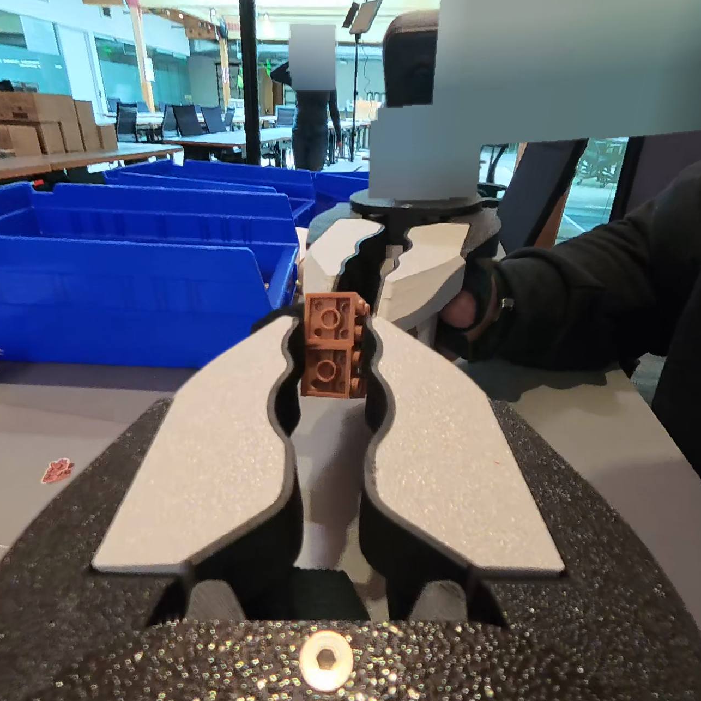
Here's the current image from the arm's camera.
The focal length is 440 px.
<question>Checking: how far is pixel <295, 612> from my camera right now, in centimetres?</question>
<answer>Its depth is about 17.6 centimetres.</answer>
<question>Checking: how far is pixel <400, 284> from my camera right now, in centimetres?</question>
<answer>Its depth is about 16.2 centimetres.</answer>
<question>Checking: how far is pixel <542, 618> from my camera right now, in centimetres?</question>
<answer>Its depth is about 5.7 centimetres.</answer>
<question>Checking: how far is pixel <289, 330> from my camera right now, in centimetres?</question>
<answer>Its depth is about 11.7 centimetres.</answer>
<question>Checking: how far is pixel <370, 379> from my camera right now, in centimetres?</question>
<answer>Its depth is about 10.3 centimetres.</answer>
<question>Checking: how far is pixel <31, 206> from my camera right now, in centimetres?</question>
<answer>Its depth is about 45.7 centimetres.</answer>
